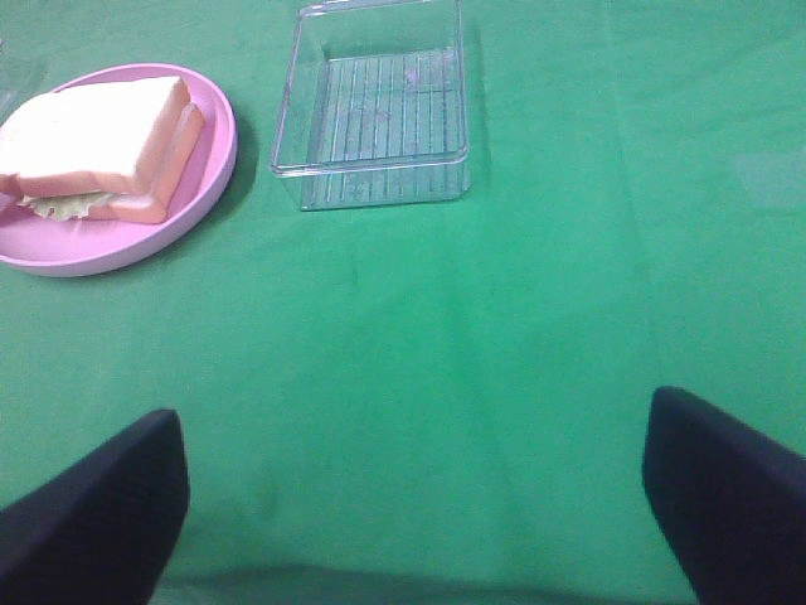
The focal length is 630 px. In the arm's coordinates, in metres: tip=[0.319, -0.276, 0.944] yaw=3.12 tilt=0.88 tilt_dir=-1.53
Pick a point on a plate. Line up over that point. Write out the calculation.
Plate: at (43, 246)
Where the gripper would land: (424, 561)
Gap right in the picture ≈ -0.264 m
Gap up in the picture ≈ 0.210 m
Picture right, in the arm's axes = (cos(yaw), sin(yaw)) = (cos(3.12), sin(3.12)) = (-1.000, 0.022)
Picture up, in the arm's axes = (-sin(yaw), cos(yaw)) = (-0.022, -1.000)
Move = gap right * picture right + gap up * picture up = -0.264 * (-1.000, 0.022) + 0.210 * (-0.022, -1.000) = (0.259, -0.216) m
New position = tip + move = (0.319, -0.276) + (0.259, -0.216) = (0.578, -0.492) m
Length of the move = sqrt(0.259^2 + (-0.216)^2) = 0.337 m
Already lined up (within 0.02 m)? 0.337 >= 0.02, so no
